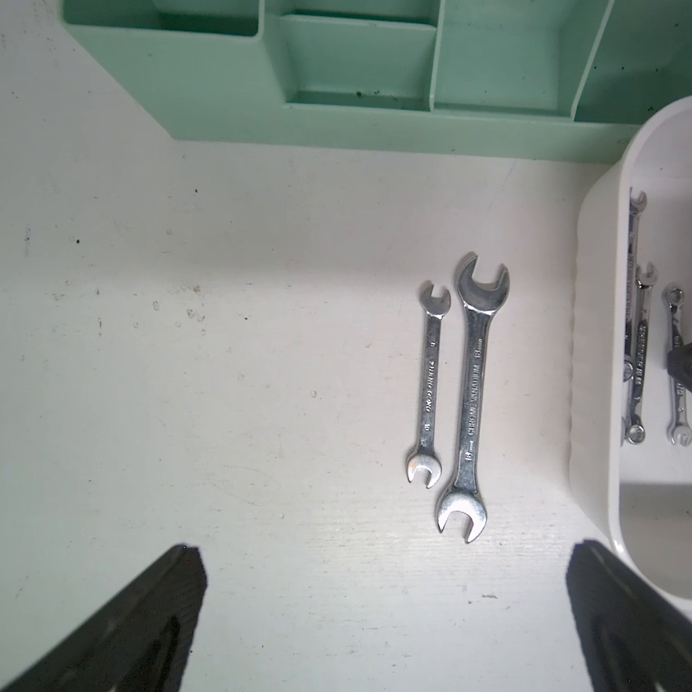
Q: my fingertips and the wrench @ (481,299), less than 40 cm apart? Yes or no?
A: yes
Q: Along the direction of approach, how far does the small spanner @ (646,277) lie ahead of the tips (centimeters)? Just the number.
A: 18.6
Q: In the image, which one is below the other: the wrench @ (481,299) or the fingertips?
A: the fingertips
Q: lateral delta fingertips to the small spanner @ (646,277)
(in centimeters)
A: right 17.1
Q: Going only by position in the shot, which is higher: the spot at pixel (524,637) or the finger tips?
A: the finger tips
